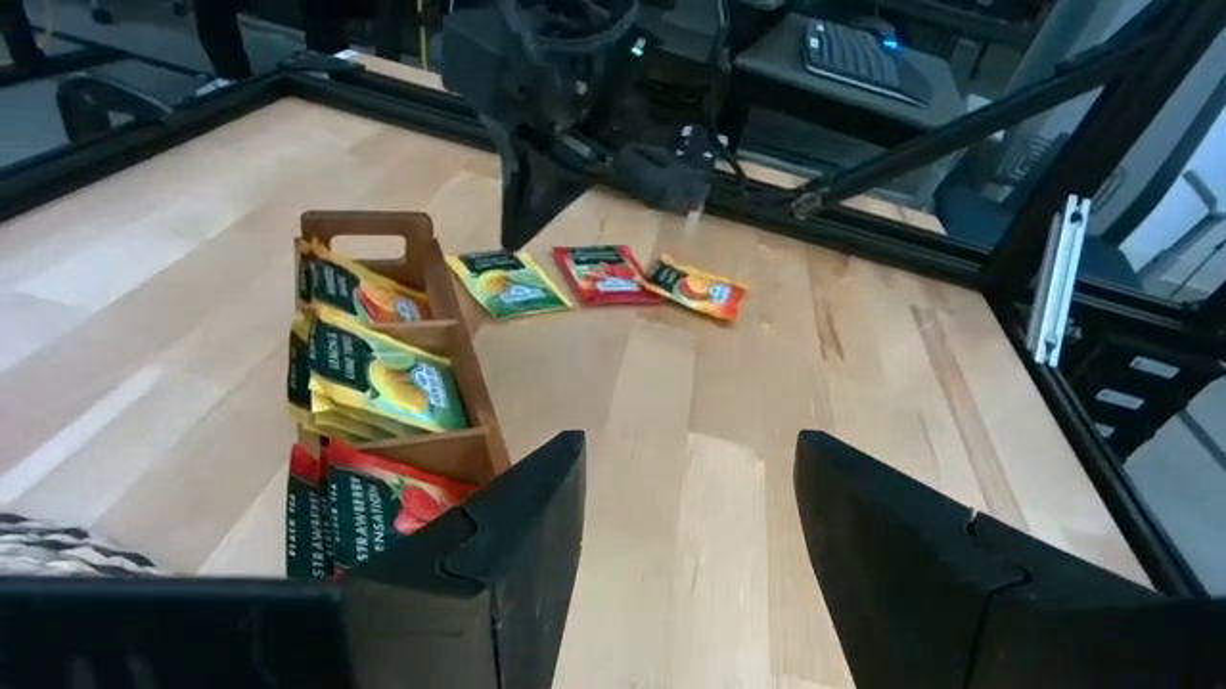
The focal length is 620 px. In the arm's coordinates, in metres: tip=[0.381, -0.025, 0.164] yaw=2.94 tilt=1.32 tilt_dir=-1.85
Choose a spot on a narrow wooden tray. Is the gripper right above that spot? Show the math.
Narrow wooden tray: at (384, 364)
Spot straight below the gripper: below the image
Offset right in the image ≈ -0.090 m
Offset up in the image ≈ 0.146 m
Image right, in the arm's axes = (cos(yaw), sin(yaw)) = (cos(2.94), sin(2.94)) = (-0.980, 0.200)
Image up, in the arm's axes = (-sin(yaw), cos(yaw)) = (-0.200, -0.980)
Move = offset right · image right + offset up · image up = -0.090 · (-0.980, 0.200) + 0.146 · (-0.200, -0.980) = (0.059, -0.161) m
Target = tip + move = (0.381, -0.025) + (0.059, -0.161) = (0.440, -0.186) m
Distance to move = √(0.059² + (-0.161)²) = 0.171 m
Lined up (within 0.02 m)? 0.171 ≥ 0.02, so no
